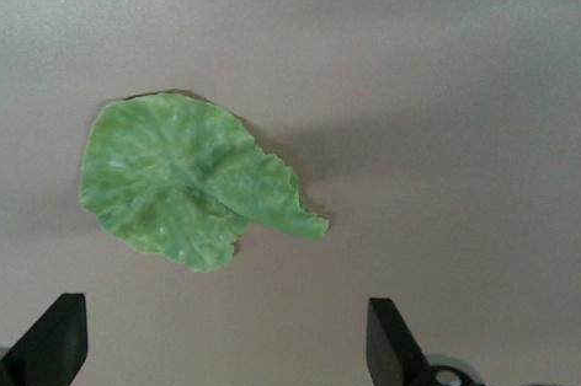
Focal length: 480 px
**What does the crinkled green lettuce measure lengthwise?
a: 5.9 inches b: 8.2 inches**
a

**Range to the crinkled green lettuce?
a: 11.0 inches b: 17.4 inches**
a

